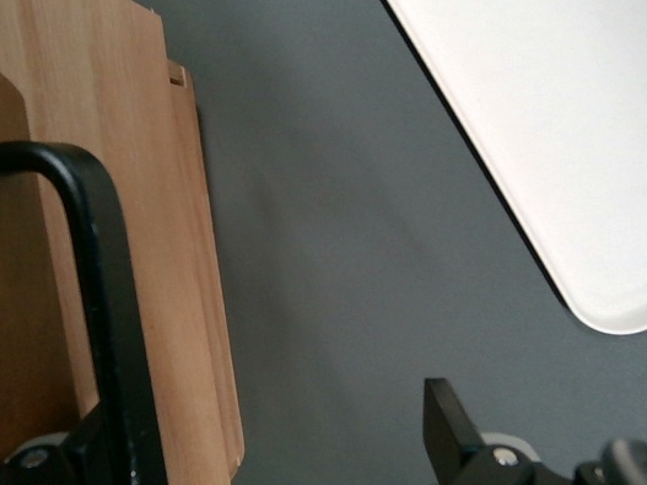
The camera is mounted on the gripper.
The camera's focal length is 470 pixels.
distance from camera to the tray near (548, 90)? No need to be exact. Don't use digits.
Answer: three hundred twenty-seven millimetres
distance from camera to the spot at (470, 318)? No need to be exact. Don't use digits.
Answer: three hundred sixty-five millimetres
distance from camera to the spot at (453, 338)? No need to be exact. Don't use digits.
Answer: three hundred seventy-one millimetres
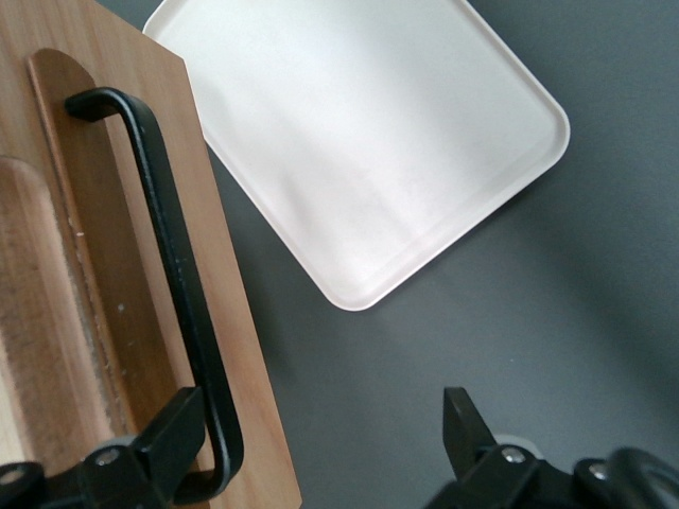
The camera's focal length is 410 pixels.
distance from camera to the black bar near (175, 276)? No need to be exact. Don't use digits.
Answer: one hundred fifty-one millimetres
distance from camera to the spot at (581, 28)? No need to be exact. Don't use digits.
Answer: three hundred forty-three millimetres
distance from camera to the spot at (632, 374)? No need to be exact. Don't use digits.
Answer: three hundred fifty-eight millimetres
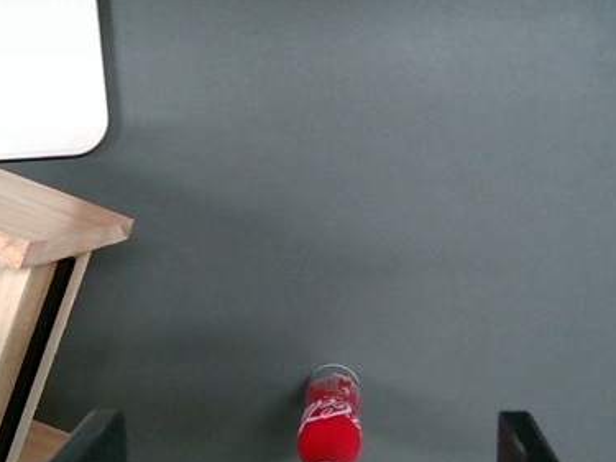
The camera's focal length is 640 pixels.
distance from camera to the red bottle near (327, 443)? No need to be exact. Don't use digits.
Answer: four hundred ninety-one millimetres
distance from camera to the spot at (207, 193)? No need to be exact. Don't use digits.
Answer: six hundred twelve millimetres
distance from camera to the spot at (229, 124)? No need to be exact. Don't use digits.
Answer: six hundred one millimetres
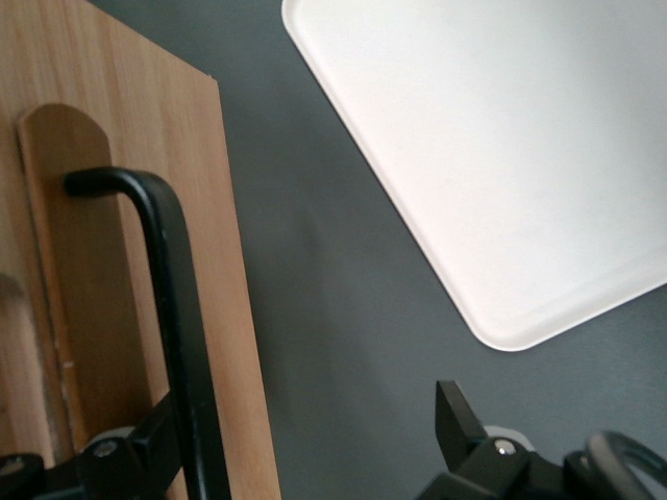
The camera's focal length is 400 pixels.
distance from camera to the black handle near (172, 311)? No need to be exact. Don't use digits.
Answer: one hundred five millimetres
distance from camera to the spot at (44, 133)? No need to be exact. Don't use digits.
Answer: one hundred nineteen millimetres
distance from camera to the spot at (569, 94)? No need to be exact. Don't use digits.
Answer: three hundred nineteen millimetres
